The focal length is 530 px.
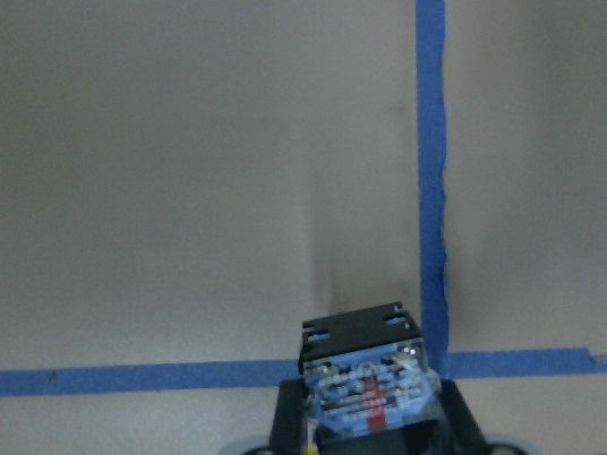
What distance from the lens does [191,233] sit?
18.8 cm

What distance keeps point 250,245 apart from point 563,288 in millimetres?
111

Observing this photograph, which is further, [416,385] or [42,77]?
[42,77]

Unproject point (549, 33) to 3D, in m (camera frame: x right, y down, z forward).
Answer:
(0.082, -0.065, 0.172)

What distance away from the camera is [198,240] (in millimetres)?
188

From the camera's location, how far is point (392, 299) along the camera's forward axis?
186 mm

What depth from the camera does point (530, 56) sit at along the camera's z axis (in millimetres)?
173

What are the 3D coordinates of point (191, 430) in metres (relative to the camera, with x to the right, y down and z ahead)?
(-0.041, 0.075, 0.197)

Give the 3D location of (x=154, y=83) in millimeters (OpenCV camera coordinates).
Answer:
(-51, -49, 182)

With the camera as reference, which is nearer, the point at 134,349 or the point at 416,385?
the point at 416,385

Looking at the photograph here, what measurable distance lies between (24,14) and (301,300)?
0.14 meters

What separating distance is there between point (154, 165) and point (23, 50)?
0.06 meters

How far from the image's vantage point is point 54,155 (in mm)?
187

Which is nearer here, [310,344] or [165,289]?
[310,344]

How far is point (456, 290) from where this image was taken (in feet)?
0.60

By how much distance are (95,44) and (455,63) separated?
12.3 centimetres

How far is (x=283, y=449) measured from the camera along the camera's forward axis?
0.391ft

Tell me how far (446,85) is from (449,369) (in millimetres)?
100

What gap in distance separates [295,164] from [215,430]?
102 mm

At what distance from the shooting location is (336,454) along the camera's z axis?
0.461 ft

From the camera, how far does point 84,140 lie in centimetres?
18.6
